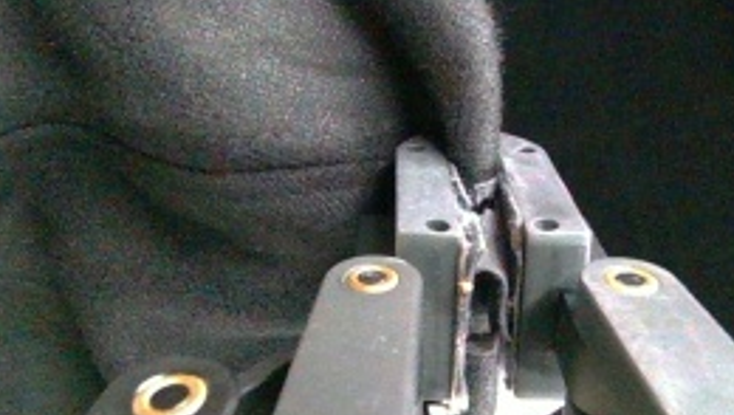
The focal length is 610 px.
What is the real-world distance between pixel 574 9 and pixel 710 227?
0.51 m

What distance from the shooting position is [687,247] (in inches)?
45.59

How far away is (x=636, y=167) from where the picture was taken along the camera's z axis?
118.7cm

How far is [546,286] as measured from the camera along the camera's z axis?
8.2cm

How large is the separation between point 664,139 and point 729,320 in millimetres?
367

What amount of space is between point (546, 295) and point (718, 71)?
119.7 cm

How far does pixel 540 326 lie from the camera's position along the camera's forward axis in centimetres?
8.4

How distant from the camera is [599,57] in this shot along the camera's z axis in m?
1.19

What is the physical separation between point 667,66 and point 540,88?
0.26 meters

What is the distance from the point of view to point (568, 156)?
126.8 centimetres

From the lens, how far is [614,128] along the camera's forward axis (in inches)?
47.26

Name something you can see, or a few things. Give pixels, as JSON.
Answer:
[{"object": "dark fabric", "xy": [167, 142]}]

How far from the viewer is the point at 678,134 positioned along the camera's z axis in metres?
1.13

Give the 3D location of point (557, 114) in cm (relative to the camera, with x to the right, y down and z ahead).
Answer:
(40.7, -19.8, 126.4)

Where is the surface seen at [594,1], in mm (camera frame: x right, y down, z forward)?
(462, -417, 1176)
